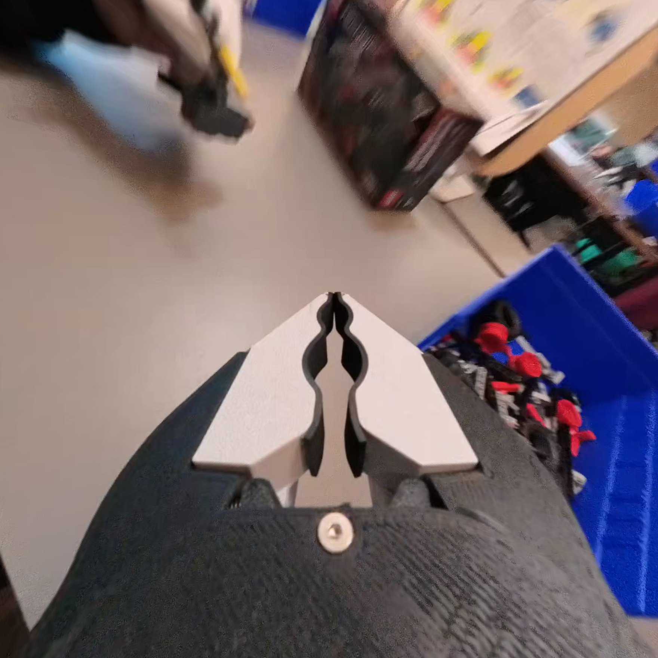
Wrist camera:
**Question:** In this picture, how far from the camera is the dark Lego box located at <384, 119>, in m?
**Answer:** About 0.360 meters.

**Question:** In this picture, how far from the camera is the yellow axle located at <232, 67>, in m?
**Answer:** About 0.189 meters.

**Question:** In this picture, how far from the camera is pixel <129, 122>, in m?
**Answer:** About 0.289 meters.

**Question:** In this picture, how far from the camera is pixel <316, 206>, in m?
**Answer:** About 0.358 meters.

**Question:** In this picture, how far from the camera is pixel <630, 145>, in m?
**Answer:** About 1.252 meters.

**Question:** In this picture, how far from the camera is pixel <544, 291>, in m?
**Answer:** About 0.390 meters.

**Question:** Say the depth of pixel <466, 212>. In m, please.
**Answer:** About 0.552 meters.

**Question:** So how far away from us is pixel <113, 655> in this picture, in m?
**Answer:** About 0.039 meters.

